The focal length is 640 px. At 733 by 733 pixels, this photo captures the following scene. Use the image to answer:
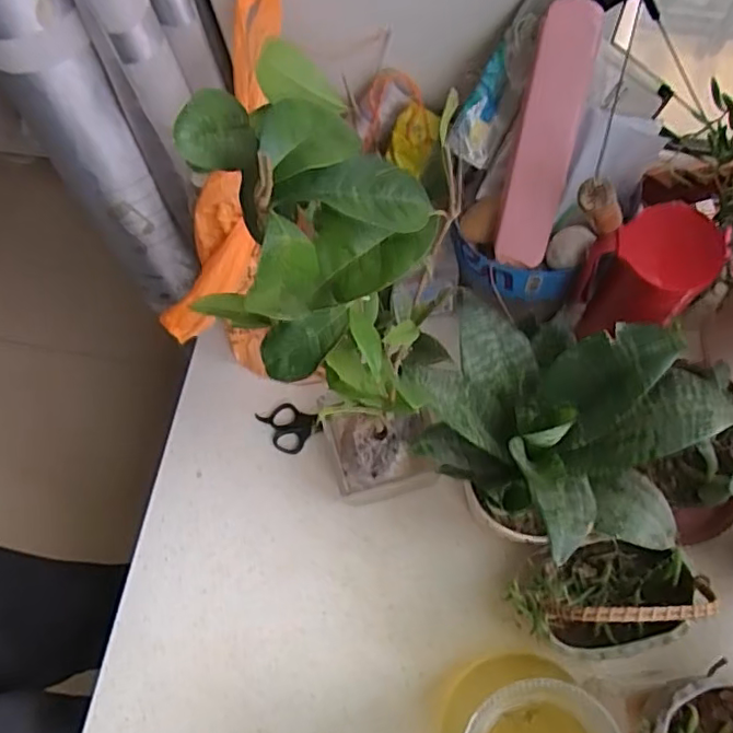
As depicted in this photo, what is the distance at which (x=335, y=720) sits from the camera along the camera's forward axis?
572 mm

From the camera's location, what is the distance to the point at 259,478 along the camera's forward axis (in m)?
0.662

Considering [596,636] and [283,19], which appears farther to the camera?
[283,19]

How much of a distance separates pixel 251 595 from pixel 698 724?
39.7 centimetres

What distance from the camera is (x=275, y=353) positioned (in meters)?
0.311

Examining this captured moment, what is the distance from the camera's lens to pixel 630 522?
1.496ft

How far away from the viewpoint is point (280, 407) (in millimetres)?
679

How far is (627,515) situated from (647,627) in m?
0.142

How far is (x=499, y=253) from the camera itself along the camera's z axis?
0.563 metres

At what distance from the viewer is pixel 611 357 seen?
1.456 ft

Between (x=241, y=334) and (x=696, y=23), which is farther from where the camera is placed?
(x=696, y=23)

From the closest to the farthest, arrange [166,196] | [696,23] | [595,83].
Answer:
[595,83] → [166,196] → [696,23]

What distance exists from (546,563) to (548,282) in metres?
0.247

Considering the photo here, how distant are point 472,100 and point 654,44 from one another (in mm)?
1021

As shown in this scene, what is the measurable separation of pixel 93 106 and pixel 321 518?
0.435 meters

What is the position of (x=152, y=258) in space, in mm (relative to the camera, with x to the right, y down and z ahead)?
(-264, -132, 823)

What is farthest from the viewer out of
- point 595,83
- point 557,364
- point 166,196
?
point 166,196

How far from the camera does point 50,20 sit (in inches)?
21.26

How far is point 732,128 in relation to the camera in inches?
19.73

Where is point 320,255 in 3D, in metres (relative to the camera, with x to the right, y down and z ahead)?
(-0.020, -0.048, 0.285)

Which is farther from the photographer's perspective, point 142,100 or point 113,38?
point 142,100

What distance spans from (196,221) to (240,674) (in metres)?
0.413

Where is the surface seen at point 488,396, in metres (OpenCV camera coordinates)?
(0.095, 0.024, 0.492)
